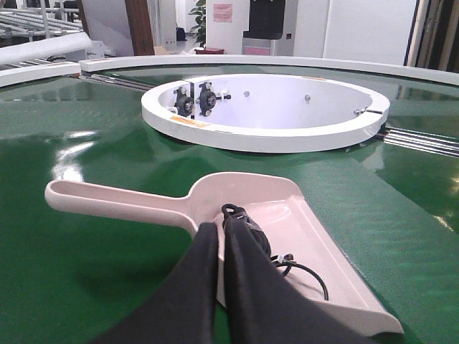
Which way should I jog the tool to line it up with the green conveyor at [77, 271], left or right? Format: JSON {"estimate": "left"}
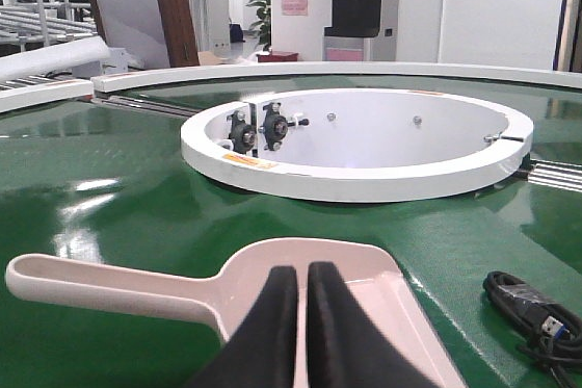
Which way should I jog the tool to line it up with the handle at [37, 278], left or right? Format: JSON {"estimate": "left"}
